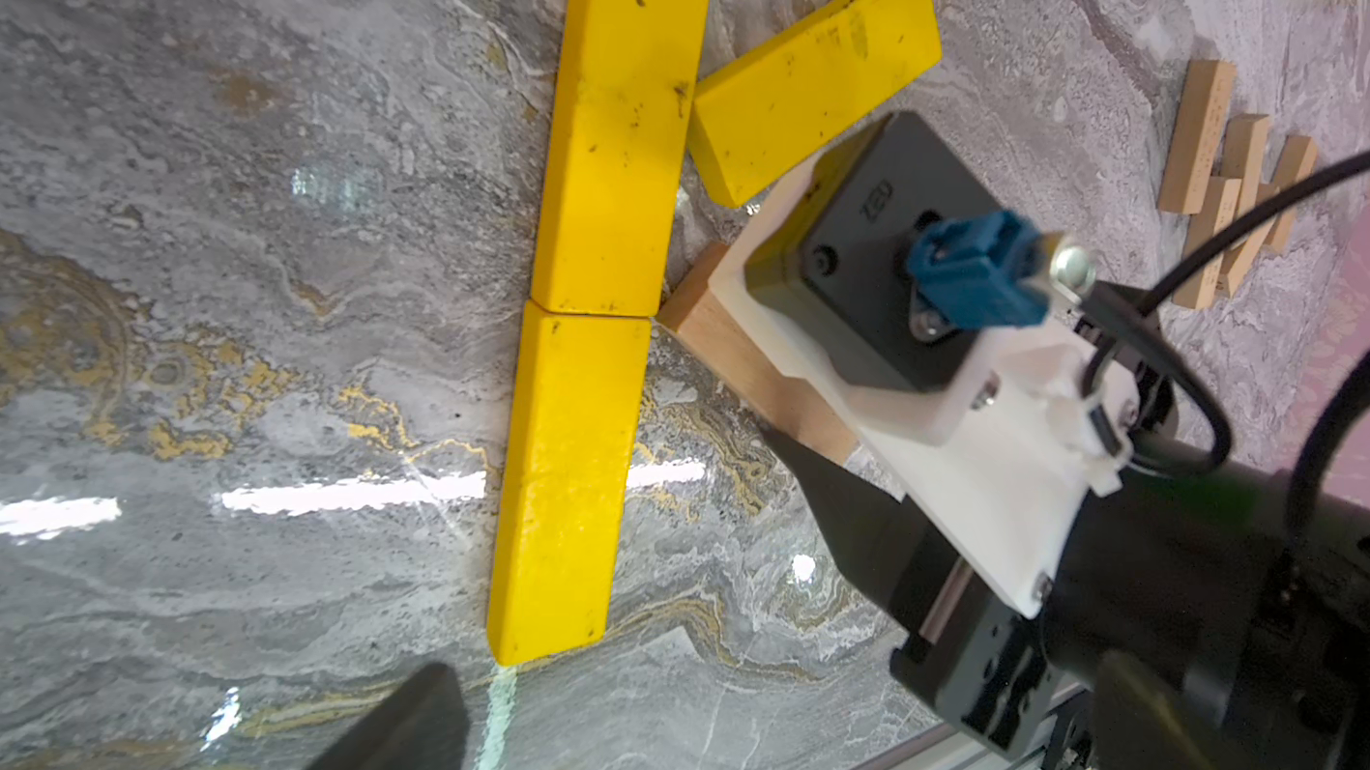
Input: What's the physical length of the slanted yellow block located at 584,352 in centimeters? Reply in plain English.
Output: The real-world length of the slanted yellow block located at 584,352 comes to approximately 9.0 cm.
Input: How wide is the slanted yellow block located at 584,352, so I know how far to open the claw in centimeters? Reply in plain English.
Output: To fit around the slanted yellow block located at 584,352, the fingers should spread 3.2 cm.
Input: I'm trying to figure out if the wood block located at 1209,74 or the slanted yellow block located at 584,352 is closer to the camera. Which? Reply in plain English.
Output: Of the wood block located at 1209,74 and the slanted yellow block located at 584,352, the camera is closer to the slanted yellow block.
